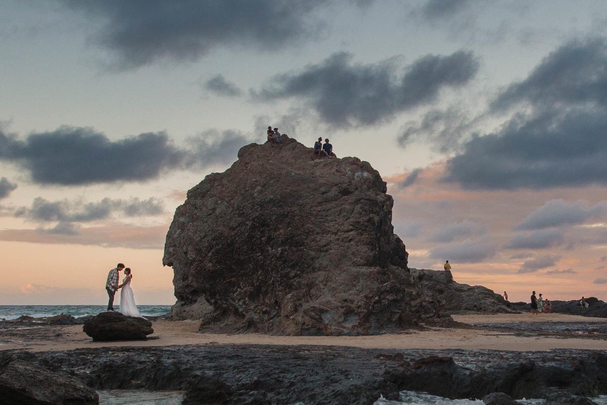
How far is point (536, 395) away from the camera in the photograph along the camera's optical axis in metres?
8.75

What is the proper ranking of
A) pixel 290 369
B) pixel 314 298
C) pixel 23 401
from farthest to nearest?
pixel 314 298, pixel 290 369, pixel 23 401

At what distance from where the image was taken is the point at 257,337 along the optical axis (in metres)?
16.4

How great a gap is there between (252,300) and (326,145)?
7204mm

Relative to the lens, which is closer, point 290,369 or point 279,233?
point 290,369

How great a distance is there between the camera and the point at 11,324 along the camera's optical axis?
3199 centimetres

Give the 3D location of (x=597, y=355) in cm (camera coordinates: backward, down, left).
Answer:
(-1009, 266, -509)

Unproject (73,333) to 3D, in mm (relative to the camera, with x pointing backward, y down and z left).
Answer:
(-19490, 4088, 7113)

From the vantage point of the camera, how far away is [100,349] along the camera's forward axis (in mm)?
13480

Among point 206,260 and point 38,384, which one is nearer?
point 38,384

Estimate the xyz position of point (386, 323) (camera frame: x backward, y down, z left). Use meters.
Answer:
(-17.41, 3.53, -2.42)

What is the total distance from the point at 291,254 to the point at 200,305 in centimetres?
1025

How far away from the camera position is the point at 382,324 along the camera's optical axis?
1728cm

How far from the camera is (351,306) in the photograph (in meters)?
17.0

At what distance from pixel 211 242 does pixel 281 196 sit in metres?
2.65

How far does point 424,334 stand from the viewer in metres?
17.1

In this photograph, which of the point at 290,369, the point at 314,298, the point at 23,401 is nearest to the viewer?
the point at 23,401

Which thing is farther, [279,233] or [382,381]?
[279,233]

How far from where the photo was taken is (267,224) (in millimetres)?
18875

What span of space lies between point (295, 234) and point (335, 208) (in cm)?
159

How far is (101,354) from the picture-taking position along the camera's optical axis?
12428mm

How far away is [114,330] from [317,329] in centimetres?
526

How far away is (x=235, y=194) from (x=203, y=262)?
2.41 m
